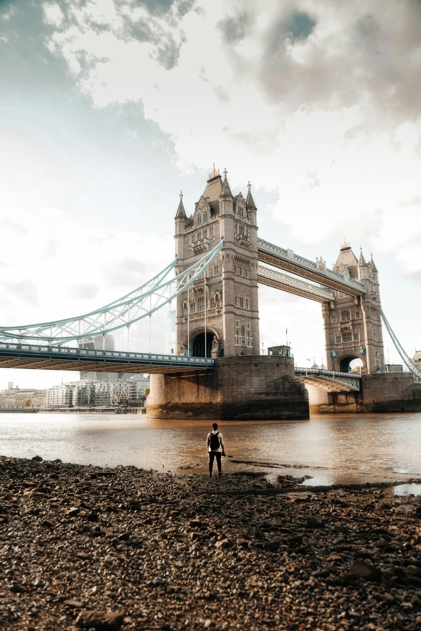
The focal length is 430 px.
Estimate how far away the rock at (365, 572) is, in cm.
429.3
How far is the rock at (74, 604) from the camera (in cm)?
385.2
